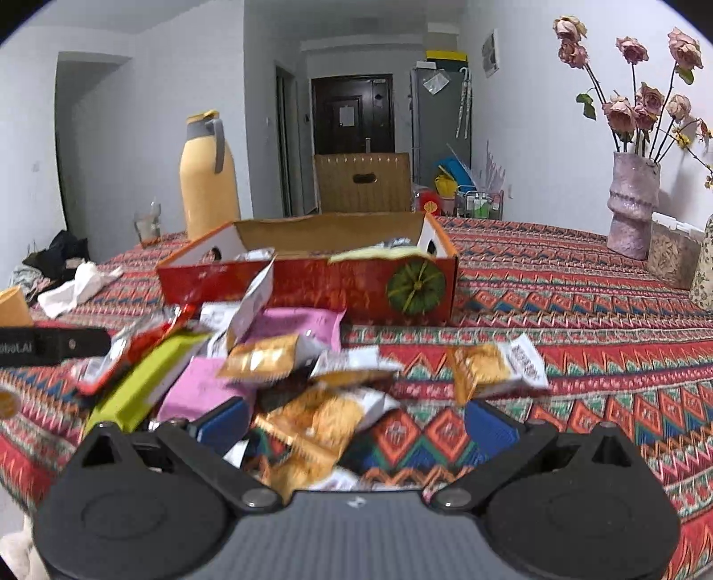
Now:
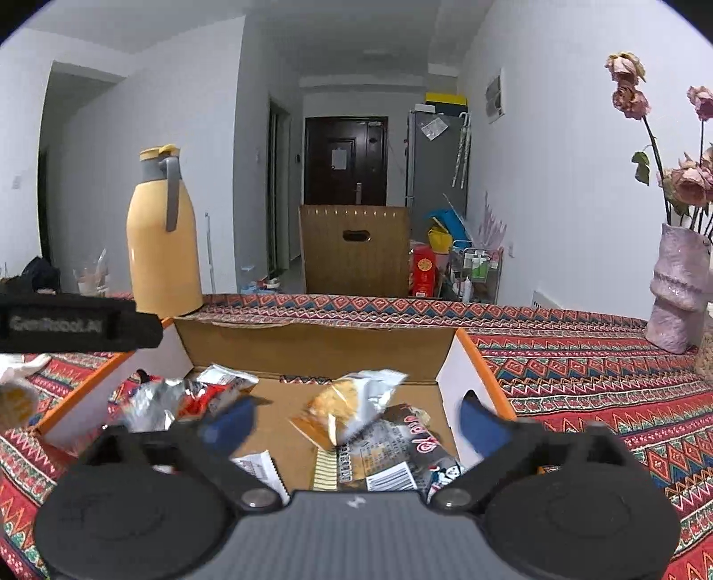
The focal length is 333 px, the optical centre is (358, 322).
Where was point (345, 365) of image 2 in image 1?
[353, 242]
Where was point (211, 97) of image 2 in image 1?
[219, 68]
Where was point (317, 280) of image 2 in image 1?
hidden
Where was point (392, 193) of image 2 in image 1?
[400, 145]
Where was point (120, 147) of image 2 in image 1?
[133, 122]
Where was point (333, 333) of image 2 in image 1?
[344, 220]
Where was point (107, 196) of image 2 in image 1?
[123, 168]
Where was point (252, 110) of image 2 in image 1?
[259, 76]
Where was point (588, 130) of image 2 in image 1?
[567, 81]
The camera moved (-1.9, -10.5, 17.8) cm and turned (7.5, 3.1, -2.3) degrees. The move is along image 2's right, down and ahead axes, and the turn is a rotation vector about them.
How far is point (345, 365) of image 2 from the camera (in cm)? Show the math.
Match in image 1: (353, 242)
Lens distortion: small
Corrected for the turn = (353, 242) rotated by (-7.5, -3.1, 2.3) degrees = (338, 286)
Shift in y = 286 - 365 = -79 px
Pixels from centre = 286 - 322 = -36 px
Depth = (focal length · move down - pixels from centre · move ahead) / shift = (333 · (-10.5) - (-36) · 17.8) / (-79) = (-3496.5 - (-640.8)) / (-79) = -2855.7 / (-79) = 36.1 cm
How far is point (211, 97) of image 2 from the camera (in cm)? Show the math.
Match in image 1: (219, 68)
Lens distortion: too large to triangulate
Depth by eye ≈ 213.3 cm
